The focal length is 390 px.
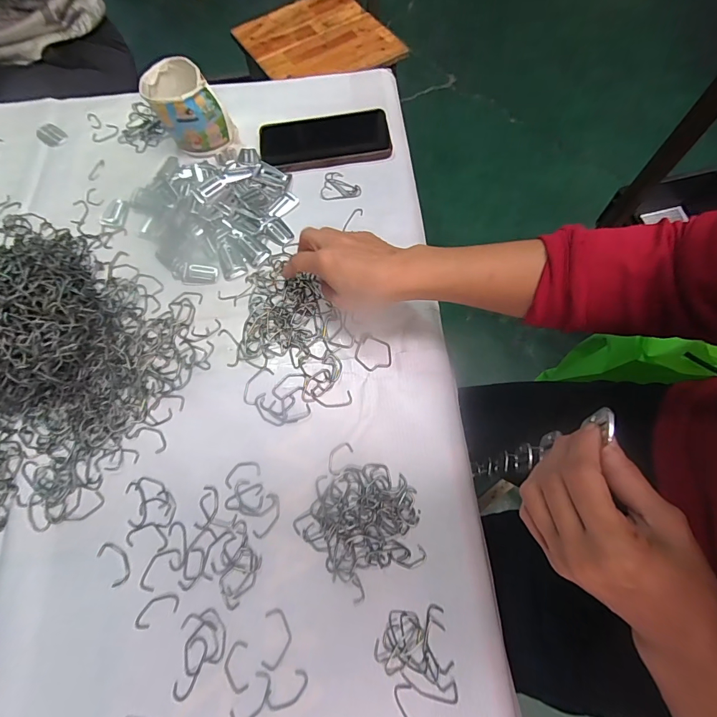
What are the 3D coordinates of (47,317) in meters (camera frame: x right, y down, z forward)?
(-0.300, -0.039, 0.372)

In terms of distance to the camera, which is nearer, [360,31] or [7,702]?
[7,702]

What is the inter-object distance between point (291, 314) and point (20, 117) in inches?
20.84

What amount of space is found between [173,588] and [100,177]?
19.93 inches

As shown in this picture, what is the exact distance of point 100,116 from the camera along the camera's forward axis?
21.58 inches

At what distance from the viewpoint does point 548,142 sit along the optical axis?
1.634 metres

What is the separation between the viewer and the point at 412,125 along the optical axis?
67.49 inches

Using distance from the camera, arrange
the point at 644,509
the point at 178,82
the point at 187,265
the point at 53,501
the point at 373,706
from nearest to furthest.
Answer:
the point at 644,509
the point at 373,706
the point at 53,501
the point at 187,265
the point at 178,82

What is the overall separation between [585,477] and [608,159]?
1.898m

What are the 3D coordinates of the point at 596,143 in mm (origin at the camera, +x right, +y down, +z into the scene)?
(1001, -904, 1620)

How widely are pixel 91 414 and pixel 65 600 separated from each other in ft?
0.529

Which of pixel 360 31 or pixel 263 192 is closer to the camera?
pixel 263 192

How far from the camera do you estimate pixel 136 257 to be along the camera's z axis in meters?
0.457

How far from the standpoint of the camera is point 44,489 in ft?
1.188

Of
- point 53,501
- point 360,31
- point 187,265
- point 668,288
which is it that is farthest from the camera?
point 360,31

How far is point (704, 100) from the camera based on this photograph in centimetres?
58.0

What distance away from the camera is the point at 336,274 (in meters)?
0.339

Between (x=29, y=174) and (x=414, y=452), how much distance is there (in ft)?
2.018

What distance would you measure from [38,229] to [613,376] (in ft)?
2.390

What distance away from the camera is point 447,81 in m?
1.703

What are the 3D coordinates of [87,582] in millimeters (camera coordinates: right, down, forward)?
(-235, 194, 334)

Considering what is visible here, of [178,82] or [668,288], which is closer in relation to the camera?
[668,288]

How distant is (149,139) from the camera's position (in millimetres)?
528
